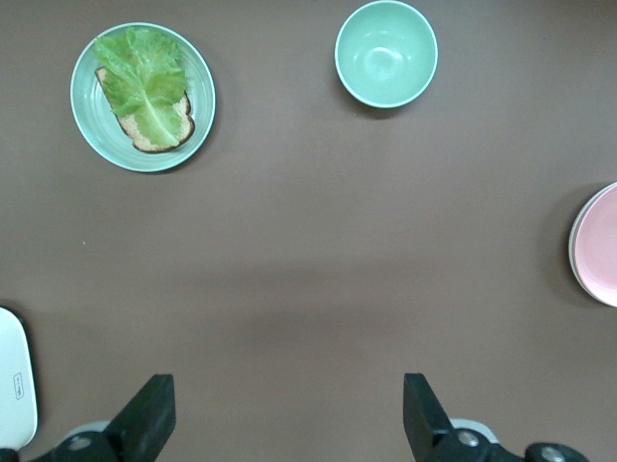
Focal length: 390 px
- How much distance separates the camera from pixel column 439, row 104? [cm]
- 56.4 centimeters
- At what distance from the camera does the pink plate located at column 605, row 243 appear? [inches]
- 22.6 inches
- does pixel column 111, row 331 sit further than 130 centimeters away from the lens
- Nope
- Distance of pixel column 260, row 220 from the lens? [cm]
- 58.5 centimeters
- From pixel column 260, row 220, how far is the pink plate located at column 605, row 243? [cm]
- 52.0 centimeters
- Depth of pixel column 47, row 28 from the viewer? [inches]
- 21.9 inches
